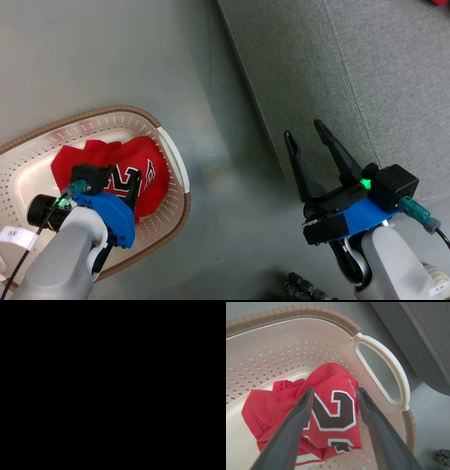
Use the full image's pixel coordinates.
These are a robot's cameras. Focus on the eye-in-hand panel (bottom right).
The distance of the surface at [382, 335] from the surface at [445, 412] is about 14.7 inches.
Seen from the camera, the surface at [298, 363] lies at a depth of 8.5 inches.
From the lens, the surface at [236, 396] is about 7.6 inches away.
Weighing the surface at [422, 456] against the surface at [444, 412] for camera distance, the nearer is the surface at [422, 456].
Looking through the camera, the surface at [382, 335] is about 14.0 inches away.
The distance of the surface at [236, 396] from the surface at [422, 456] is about 19.9 inches.
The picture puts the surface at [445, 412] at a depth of 16.1 inches.
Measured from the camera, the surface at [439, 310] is 7.4 inches away.
